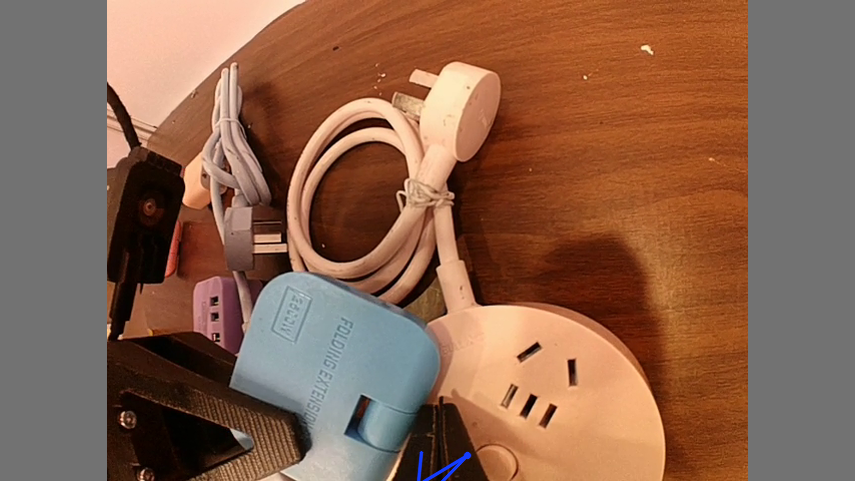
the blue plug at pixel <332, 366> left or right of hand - left
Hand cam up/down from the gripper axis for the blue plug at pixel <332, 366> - up
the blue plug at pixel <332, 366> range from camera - 8.3cm
